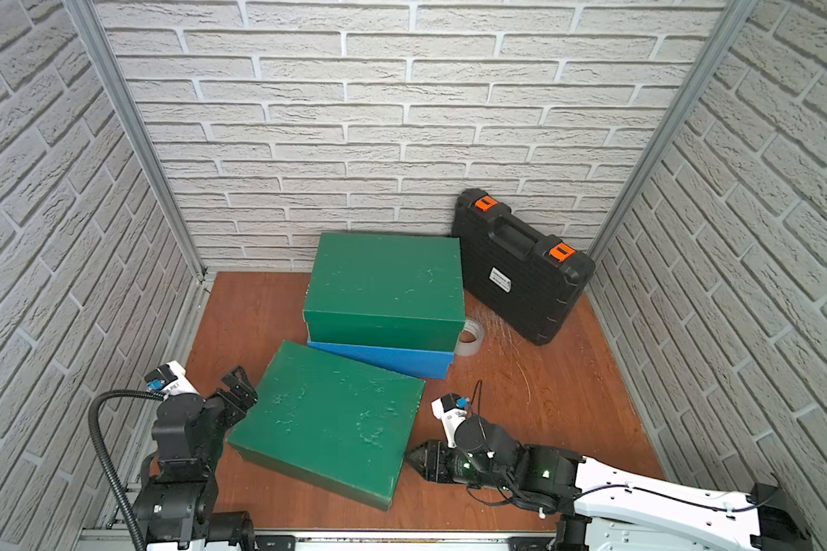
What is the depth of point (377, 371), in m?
0.880
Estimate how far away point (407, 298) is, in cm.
85.7
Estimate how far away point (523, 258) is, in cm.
93.7
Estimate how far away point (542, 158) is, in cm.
99.7
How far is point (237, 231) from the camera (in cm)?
116.8
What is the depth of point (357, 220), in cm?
113.6
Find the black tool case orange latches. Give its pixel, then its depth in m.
(511, 267), 0.992 m
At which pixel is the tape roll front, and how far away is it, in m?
(469, 348), 1.047 m
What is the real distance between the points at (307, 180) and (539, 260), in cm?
60.0
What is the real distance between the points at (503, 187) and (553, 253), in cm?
26.6
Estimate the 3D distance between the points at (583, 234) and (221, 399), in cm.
106.4
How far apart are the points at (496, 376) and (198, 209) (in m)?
0.908
